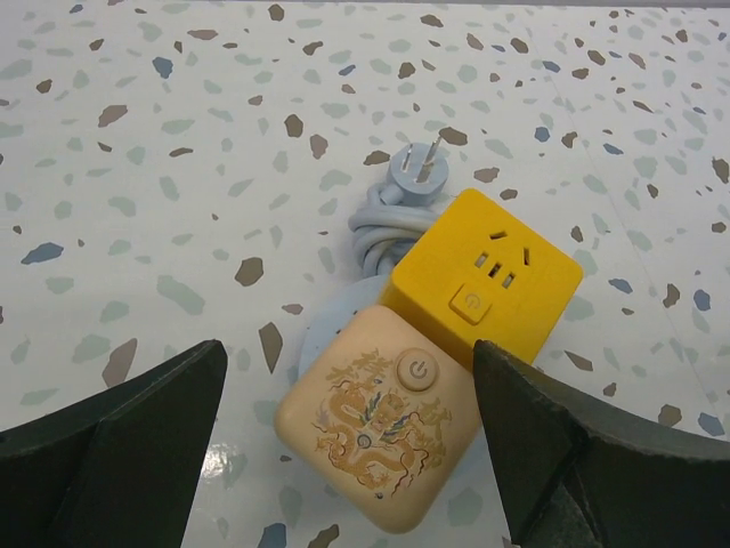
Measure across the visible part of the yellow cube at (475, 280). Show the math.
True size ≈ 5.8 cm
Edge pixels: (419, 240), (549, 335)
Size in the image = √((549 − 419)² + (335 − 240)²) = 161 px
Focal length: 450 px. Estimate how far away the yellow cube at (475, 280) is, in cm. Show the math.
Depth = focal length × true size ÷ size in the image = 450 × 5.8 ÷ 161 = 16.2 cm
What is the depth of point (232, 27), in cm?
33.5
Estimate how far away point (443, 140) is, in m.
0.315
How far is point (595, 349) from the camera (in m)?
0.261
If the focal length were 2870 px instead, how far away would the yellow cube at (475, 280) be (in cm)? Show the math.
Depth = focal length × true size ÷ size in the image = 2870 × 5.8 ÷ 161 = 103.4 cm
